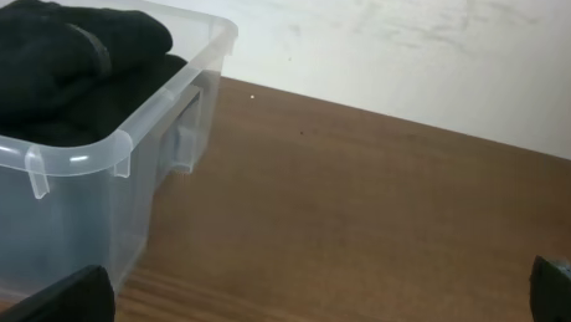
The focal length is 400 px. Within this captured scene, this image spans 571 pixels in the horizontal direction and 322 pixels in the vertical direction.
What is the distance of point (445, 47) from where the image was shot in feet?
1.820

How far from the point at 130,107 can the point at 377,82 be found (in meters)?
0.424

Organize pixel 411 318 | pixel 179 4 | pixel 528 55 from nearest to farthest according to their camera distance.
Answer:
pixel 411 318, pixel 528 55, pixel 179 4

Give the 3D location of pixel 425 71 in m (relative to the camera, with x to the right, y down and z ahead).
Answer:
(0.207, -0.132, 0.579)

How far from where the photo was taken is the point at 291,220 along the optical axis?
1.257ft

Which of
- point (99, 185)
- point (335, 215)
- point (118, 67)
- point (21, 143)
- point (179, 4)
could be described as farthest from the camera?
point (179, 4)

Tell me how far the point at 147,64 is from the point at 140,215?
110mm

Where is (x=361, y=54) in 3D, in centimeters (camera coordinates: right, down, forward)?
(11.3, -15.8, 58.5)

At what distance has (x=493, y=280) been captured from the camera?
36.1 centimetres

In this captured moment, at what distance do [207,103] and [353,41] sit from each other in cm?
27.7

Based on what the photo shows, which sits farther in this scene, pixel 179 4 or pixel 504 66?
pixel 179 4

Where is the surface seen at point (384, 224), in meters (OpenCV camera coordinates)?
(0.099, 0.063, 0.401)

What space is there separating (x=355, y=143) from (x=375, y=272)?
0.726 ft

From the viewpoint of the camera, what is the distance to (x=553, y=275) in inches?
3.12

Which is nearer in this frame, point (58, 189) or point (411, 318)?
point (58, 189)

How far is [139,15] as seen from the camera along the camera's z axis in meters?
0.309

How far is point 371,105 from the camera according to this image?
0.624m

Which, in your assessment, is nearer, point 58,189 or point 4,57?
point 58,189

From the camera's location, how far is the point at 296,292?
0.315 metres

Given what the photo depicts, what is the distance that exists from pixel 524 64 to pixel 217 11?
1.472 ft

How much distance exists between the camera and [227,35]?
372 millimetres

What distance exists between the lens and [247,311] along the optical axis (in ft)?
0.965

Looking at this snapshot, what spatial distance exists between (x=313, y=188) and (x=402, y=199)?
102 mm
